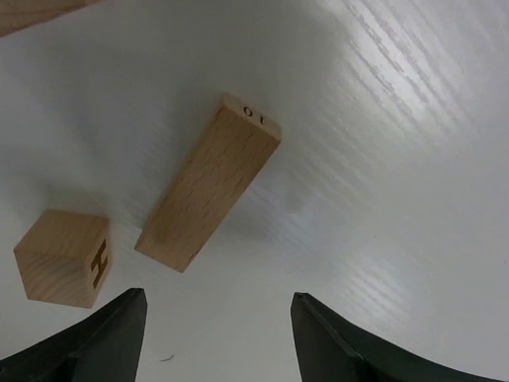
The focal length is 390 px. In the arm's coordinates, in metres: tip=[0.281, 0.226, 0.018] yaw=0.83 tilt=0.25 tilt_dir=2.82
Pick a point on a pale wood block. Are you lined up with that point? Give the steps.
Pale wood block: pixel (240, 138)
Spot straight below the gripper: (223, 243)
Offset right in the image ≈ 0.006 m
Offset up in the image ≈ 0.056 m
Image right, in the arm's axes = (cos(yaw), sin(yaw)) = (cos(0.83), sin(0.83)) = (0.675, 0.738)
Image up, in the arm's axes = (-sin(yaw), cos(yaw)) = (-0.738, 0.675)
Move = offset right × image right + offset up × image up = 0.006 × (0.675, 0.738) + 0.056 × (-0.738, 0.675) = (-0.037, 0.042) m
New position = tip + move = (0.281, 0.226) + (-0.037, 0.042) = (0.244, 0.268) m
Length of the move = √((-0.037)² + 0.042²) = 0.056 m
Lined up (within 0.02 m)? 0.056 ≥ 0.02, so no
